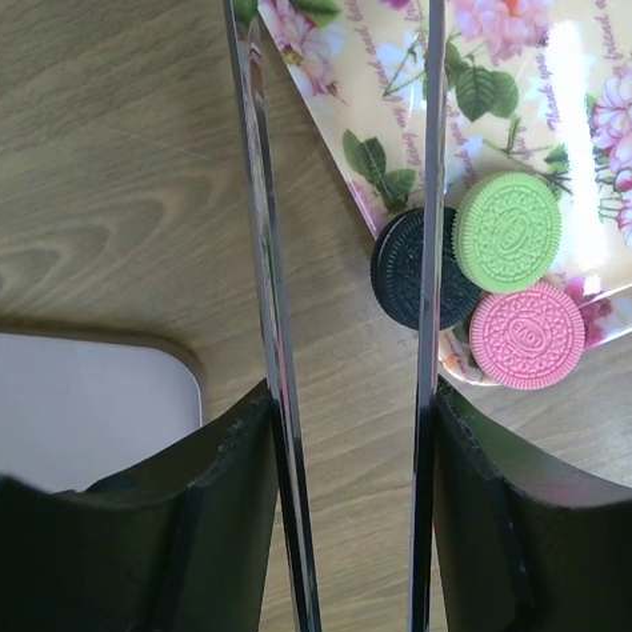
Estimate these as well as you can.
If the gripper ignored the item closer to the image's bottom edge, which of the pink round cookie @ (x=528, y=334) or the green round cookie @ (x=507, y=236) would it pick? the green round cookie
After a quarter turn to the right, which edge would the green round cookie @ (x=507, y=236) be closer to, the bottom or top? bottom
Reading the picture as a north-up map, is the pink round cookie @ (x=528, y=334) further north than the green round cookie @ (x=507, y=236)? no
